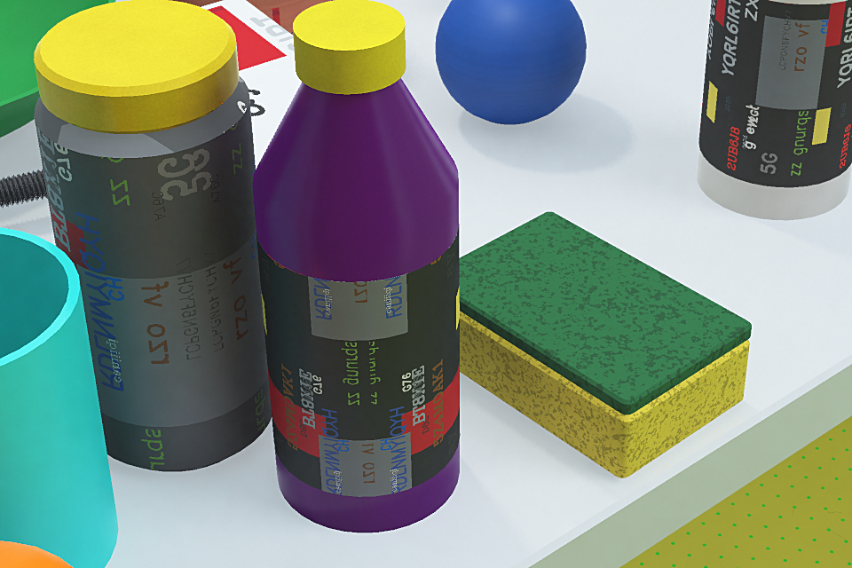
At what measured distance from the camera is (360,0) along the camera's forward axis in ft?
1.553

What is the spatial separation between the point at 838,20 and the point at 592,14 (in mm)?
207

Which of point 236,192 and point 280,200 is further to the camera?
point 236,192

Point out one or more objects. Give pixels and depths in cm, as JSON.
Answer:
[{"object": "ball", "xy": [510, 57], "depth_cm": 68.8}, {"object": "jar", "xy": [159, 225], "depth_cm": 49.3}]

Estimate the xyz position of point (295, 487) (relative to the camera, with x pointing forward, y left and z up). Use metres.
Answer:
(0.532, 0.040, -0.063)

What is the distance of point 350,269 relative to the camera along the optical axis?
0.473m

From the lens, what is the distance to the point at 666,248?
0.653 m

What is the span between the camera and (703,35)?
2.602 feet

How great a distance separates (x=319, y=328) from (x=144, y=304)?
0.057m

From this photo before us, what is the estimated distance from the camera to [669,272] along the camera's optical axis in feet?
2.100

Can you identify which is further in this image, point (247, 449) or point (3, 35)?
point (3, 35)

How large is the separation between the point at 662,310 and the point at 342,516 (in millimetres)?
126

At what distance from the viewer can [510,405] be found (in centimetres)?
57.5

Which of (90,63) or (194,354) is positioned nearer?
(90,63)

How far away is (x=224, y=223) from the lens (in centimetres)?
50.5

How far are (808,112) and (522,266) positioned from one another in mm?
134

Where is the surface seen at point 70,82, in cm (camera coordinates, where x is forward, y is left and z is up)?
(47.5, 9.7, 5.5)

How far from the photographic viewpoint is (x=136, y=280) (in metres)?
0.503
